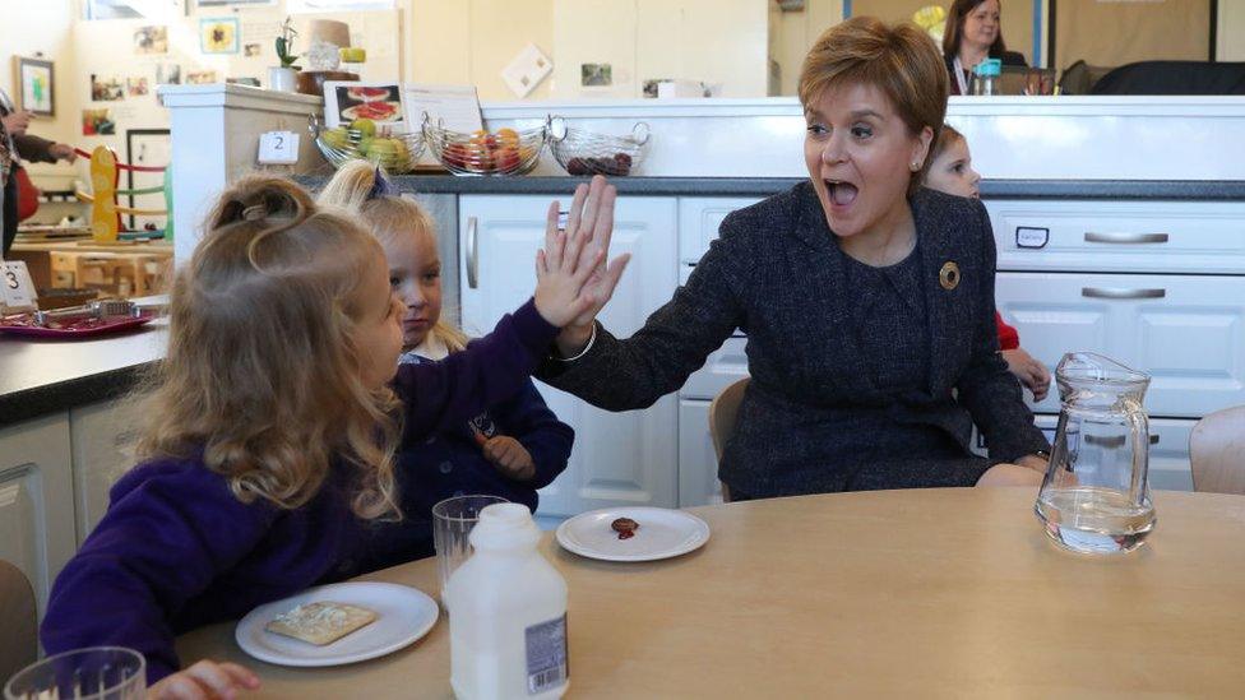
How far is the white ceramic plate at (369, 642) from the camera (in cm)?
80.3
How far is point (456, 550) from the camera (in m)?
0.864
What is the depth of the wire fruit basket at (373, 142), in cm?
286.1
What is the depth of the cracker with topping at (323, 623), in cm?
80.9
